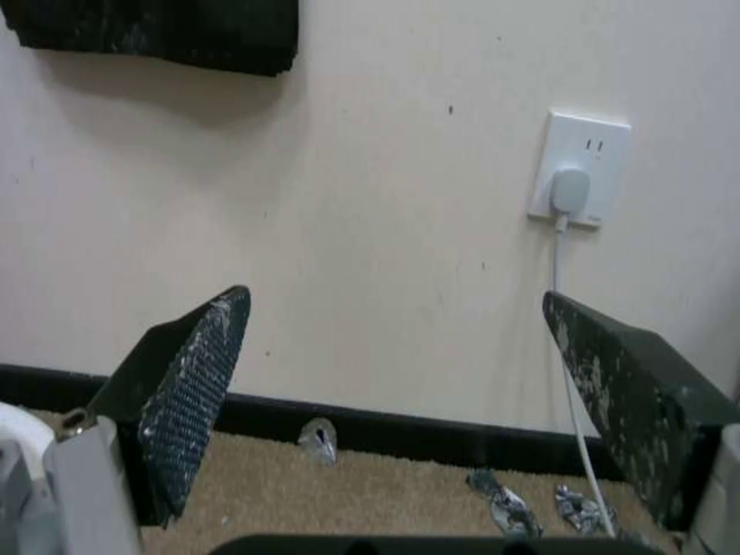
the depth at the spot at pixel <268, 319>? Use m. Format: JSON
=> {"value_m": 0.487}
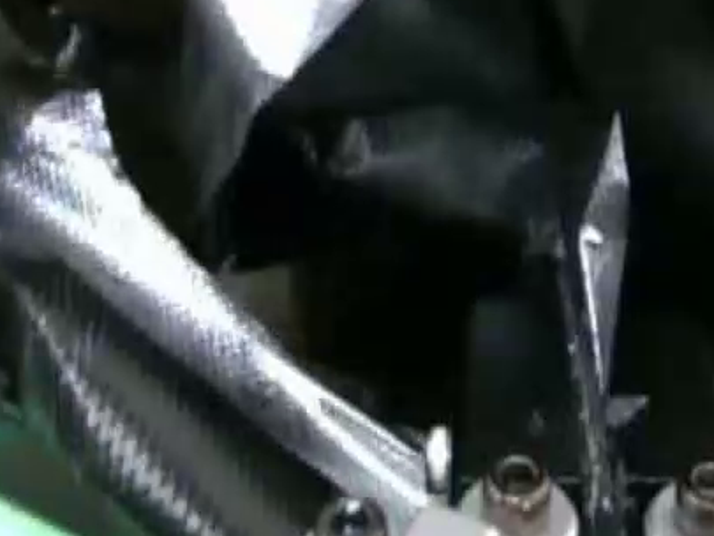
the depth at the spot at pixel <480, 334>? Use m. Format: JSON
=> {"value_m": 0.116}
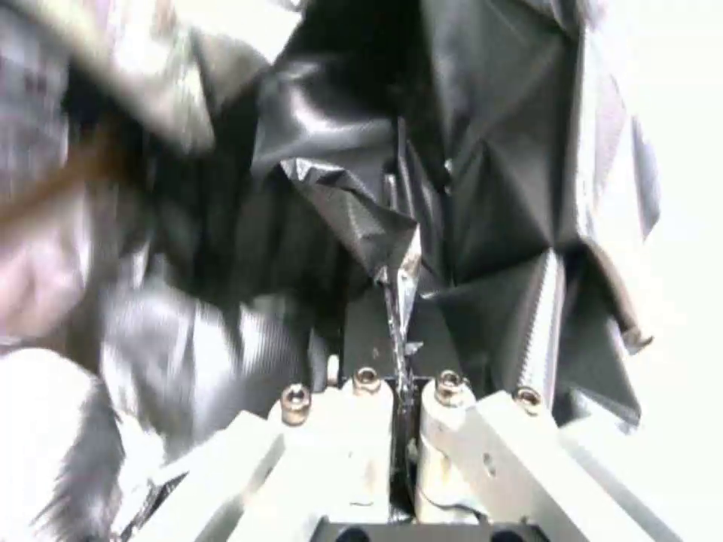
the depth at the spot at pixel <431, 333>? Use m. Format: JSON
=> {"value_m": 0.109}
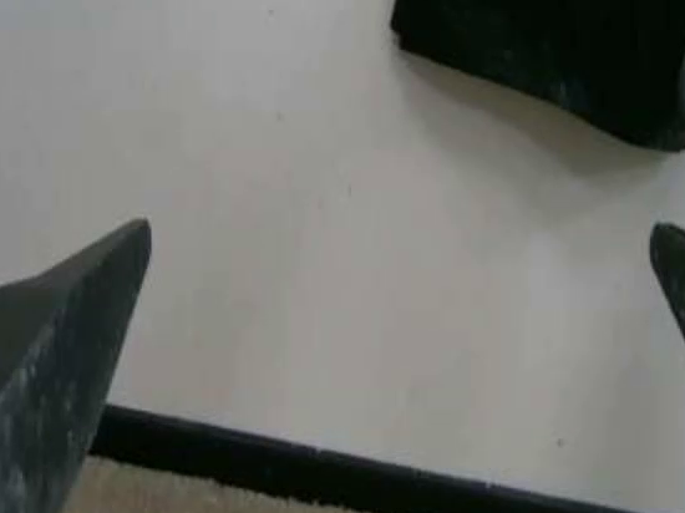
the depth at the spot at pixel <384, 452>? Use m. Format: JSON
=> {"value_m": 0.677}
